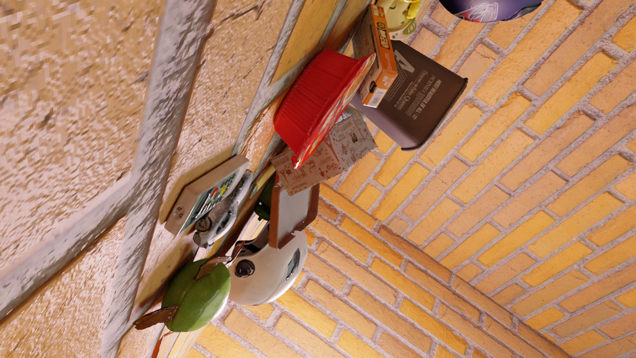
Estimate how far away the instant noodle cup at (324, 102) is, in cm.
63.7
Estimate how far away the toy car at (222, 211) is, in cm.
60.5
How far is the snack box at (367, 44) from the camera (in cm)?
70.7
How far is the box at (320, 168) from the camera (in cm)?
86.4
